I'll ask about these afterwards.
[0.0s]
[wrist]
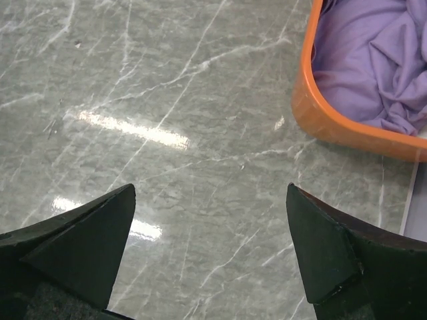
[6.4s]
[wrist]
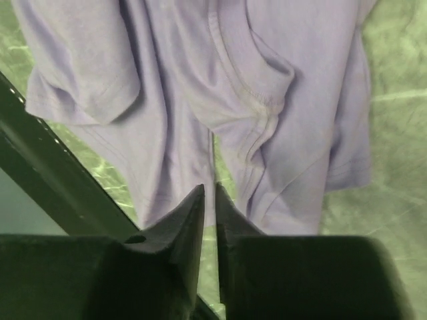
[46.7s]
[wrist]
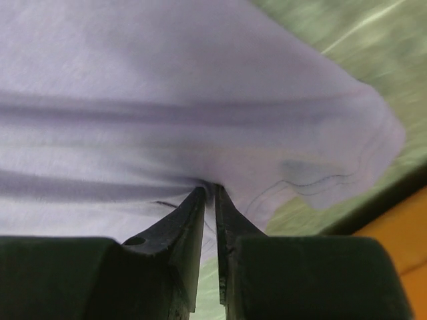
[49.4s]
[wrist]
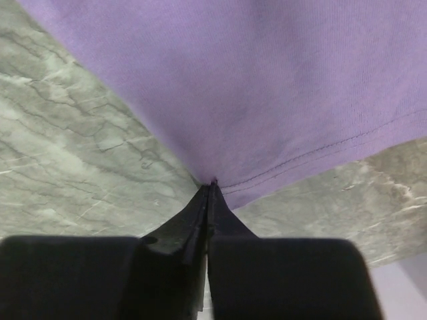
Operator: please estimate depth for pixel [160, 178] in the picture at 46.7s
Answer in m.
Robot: ~0.140 m
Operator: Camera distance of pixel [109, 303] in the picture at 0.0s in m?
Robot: ~0.419 m
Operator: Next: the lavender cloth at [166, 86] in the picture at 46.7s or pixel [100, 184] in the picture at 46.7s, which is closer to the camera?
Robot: The lavender cloth at [166, 86] in the picture at 46.7s
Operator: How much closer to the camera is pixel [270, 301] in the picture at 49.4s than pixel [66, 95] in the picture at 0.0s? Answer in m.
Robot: 0.428 m
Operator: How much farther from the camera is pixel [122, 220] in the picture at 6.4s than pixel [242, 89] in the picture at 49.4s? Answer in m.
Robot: 0.206 m
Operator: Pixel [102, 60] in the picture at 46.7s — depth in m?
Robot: ~0.092 m
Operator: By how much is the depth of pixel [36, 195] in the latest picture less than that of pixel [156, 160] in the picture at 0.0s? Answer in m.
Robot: 0.307 m
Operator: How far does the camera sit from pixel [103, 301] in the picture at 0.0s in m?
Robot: ~0.110 m
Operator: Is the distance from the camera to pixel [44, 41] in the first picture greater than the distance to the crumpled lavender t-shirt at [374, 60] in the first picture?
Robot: Yes
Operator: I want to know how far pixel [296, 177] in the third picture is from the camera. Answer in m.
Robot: ~0.169 m
